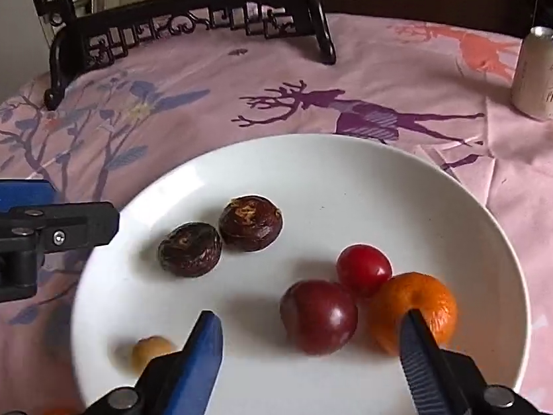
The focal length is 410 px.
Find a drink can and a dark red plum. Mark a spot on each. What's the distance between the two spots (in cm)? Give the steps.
Drink can: pixel (544, 73), depth ~ 34.4 cm
Dark red plum: pixel (319, 318), depth ~ 19.2 cm
Difference across the image ~ 30.0 cm
Depth difference = 34.4 - 19.2 = 15.2 cm
Total distance = sqrt(difference across the image**2 + depth difference**2) = sqrt(30.0**2 + 15.2**2) = 33.6 cm
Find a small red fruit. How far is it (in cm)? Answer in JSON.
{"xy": [364, 269], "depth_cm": 21.9}
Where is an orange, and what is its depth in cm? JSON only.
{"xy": [430, 296], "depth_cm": 19.3}
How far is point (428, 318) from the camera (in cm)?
18.9
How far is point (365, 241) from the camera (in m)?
0.26
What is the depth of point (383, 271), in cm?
21.9
